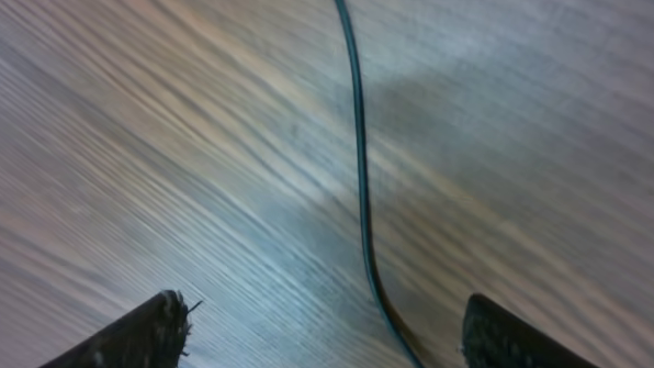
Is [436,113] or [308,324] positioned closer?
[436,113]

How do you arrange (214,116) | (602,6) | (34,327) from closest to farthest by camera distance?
(602,6) → (214,116) → (34,327)

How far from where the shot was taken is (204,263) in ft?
0.657

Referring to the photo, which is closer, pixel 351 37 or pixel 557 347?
pixel 557 347

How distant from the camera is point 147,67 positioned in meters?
0.186

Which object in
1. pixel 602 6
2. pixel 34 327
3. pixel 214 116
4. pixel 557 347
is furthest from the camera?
pixel 34 327

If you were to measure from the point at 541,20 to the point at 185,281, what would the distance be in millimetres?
220

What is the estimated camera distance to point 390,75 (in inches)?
6.42

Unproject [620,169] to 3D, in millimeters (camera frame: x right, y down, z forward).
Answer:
(127, -6, 151)

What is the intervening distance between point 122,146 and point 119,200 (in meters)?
0.031

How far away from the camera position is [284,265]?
0.626ft

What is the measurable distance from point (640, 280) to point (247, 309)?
191 millimetres

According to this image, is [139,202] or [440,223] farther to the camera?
[139,202]

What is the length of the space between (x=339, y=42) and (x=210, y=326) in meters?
0.172

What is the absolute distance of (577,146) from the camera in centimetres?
15.3

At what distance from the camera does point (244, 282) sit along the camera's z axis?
0.197 m

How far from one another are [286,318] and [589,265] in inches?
5.93

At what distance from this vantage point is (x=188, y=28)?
7.01 inches

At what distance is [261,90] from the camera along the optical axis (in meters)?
0.176

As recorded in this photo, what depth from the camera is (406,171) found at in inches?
6.66

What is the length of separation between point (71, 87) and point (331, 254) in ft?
0.563

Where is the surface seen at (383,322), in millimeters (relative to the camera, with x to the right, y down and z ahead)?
(29, 72, 185)

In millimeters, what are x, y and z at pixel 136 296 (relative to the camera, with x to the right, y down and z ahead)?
(-115, 67, 214)
